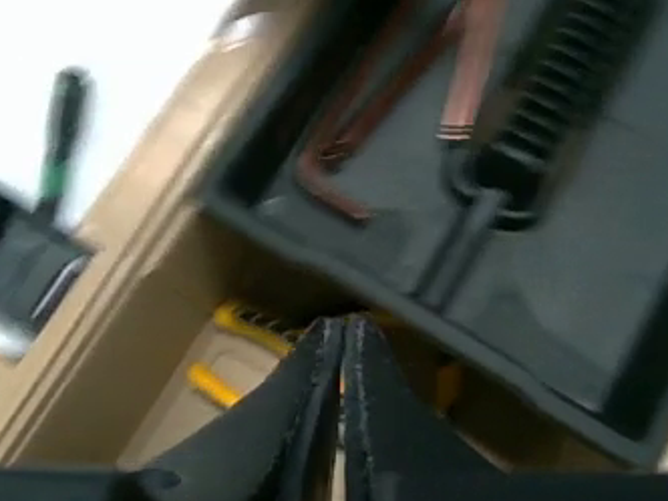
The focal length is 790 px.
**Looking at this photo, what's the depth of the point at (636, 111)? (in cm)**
35.4 cm

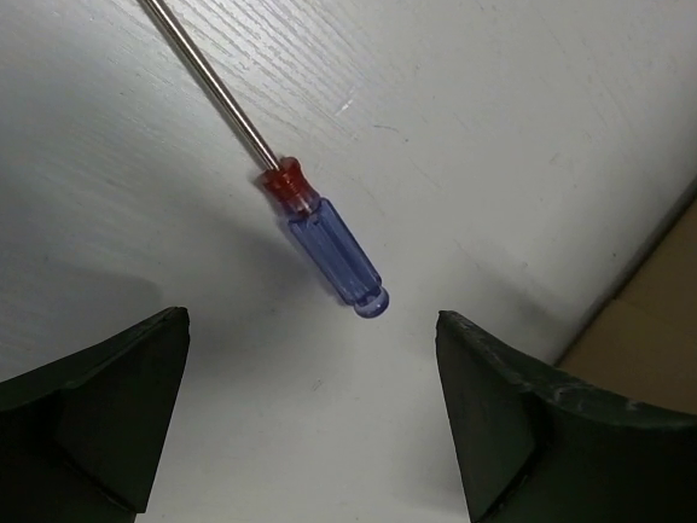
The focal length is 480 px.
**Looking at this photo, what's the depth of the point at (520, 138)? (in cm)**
21.0 cm

